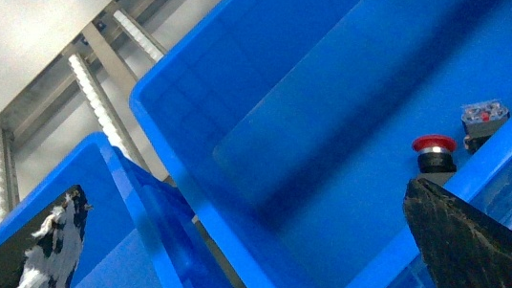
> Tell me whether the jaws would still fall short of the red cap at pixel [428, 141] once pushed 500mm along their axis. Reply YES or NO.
NO
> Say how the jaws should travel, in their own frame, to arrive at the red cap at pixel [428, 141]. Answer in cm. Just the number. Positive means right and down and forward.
19.3, 14.0, 22.1
